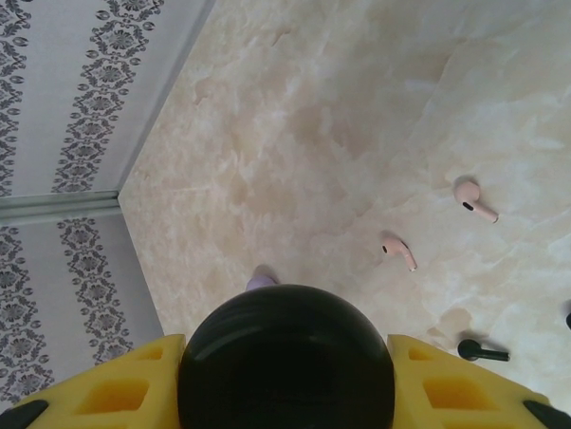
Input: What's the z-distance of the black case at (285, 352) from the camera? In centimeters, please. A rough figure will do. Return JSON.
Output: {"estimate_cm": 8}
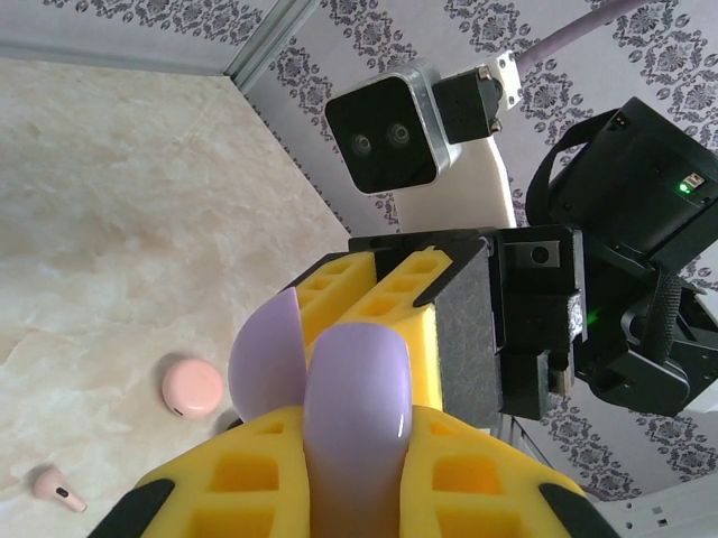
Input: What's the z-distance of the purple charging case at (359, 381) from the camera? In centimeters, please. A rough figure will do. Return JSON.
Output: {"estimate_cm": 8}
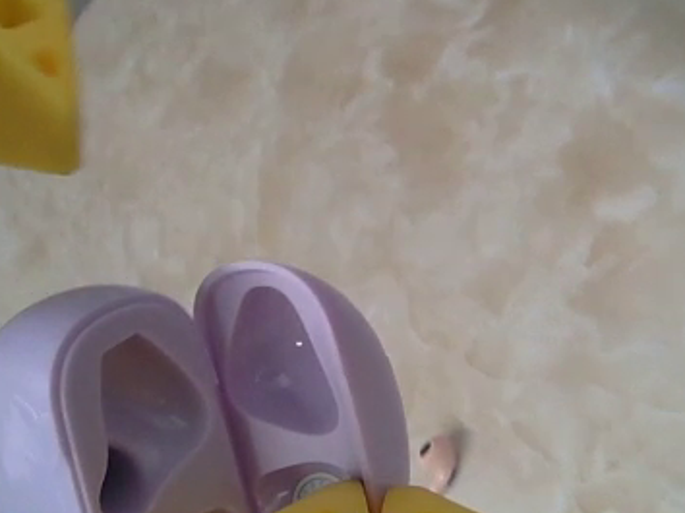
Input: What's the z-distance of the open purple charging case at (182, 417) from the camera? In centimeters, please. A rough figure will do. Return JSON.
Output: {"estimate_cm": 11}
